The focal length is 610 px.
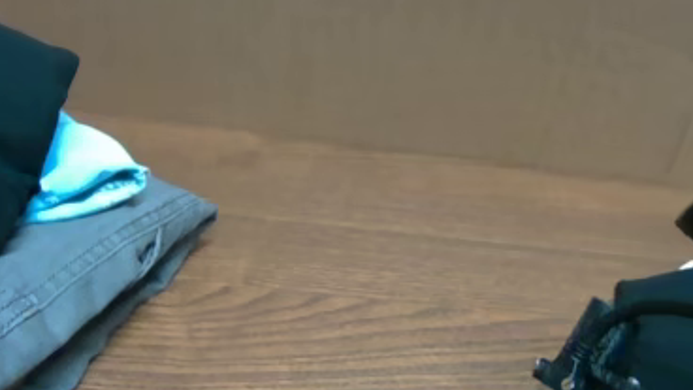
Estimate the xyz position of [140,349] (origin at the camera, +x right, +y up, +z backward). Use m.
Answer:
(-0.112, -0.085, -0.340)

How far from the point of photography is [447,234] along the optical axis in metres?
0.488

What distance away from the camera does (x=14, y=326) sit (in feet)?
0.868

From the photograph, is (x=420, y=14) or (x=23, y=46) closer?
(x=23, y=46)

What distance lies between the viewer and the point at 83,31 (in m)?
0.577

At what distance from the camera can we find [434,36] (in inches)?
22.34

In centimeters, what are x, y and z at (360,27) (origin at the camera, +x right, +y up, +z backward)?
(1.4, 15.0, -56.6)

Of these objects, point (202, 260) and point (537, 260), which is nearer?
point (202, 260)

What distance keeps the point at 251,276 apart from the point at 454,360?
145mm

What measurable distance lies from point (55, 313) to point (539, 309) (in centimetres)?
29.6

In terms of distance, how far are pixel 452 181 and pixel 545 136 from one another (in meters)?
0.117

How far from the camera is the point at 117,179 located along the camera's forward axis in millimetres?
367

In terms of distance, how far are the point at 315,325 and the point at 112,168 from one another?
0.148 m

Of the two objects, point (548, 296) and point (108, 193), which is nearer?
point (108, 193)

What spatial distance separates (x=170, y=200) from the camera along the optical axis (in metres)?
0.384

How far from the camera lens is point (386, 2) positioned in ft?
1.816

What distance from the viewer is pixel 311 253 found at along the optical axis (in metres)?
0.443

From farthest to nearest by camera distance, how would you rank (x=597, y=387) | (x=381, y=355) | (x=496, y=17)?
(x=496, y=17), (x=381, y=355), (x=597, y=387)

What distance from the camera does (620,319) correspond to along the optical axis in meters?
0.228

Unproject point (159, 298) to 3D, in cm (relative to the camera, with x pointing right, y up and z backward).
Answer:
(-11.3, -6.3, -37.9)

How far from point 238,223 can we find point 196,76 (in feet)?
0.625

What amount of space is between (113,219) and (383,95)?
31.8cm

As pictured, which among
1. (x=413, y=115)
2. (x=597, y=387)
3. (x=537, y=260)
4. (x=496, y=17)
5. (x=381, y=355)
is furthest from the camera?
(x=413, y=115)
